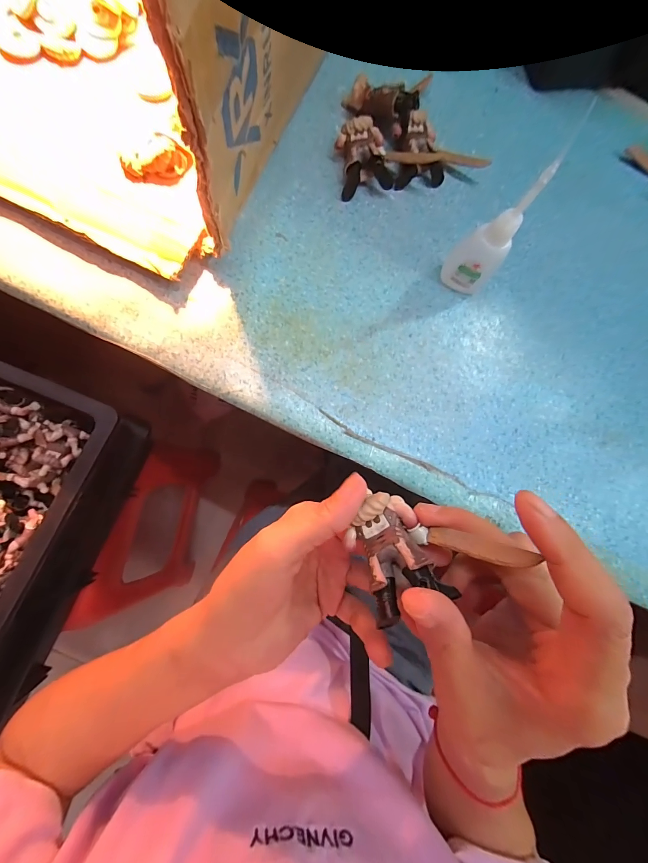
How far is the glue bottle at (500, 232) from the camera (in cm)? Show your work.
Opposite edges: (595, 104), (440, 272)
True span: about 14.7 cm
Apparent span = sqrt((595 - 440)^2 + (272 - 104)^2) = 229 px
Focal length: about 330 px
Depth = focal length * true span / apparent span = 330 * 14.7 / 229 = 21.2 cm
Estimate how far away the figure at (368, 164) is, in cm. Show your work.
Opposite edges: (364, 115), (384, 190)
True span: about 5.9 cm
Apparent span = sqrt((384 - 364)^2 + (190 - 115)^2) = 78 px
Depth = focal length * true span / apparent span = 330 * 5.9 / 78 = 25.0 cm
